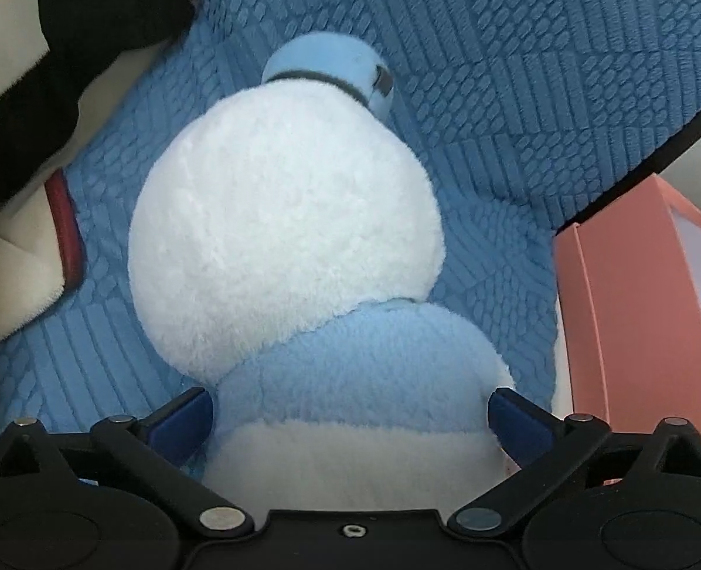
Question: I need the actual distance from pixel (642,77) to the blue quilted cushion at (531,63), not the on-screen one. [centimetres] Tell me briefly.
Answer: Estimated: 9.1 cm.

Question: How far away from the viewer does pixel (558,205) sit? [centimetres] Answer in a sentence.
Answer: I'd estimate 33.8 cm.

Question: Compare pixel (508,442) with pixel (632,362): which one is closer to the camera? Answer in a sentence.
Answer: I'd say pixel (508,442).

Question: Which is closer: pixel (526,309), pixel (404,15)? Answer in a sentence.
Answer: Pixel (404,15) is nearer.

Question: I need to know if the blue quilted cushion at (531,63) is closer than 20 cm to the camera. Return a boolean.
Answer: False

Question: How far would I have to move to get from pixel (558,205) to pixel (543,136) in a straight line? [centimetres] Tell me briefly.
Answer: approx 6.1 cm

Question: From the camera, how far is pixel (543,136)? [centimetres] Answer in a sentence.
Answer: It's about 31.4 cm away.

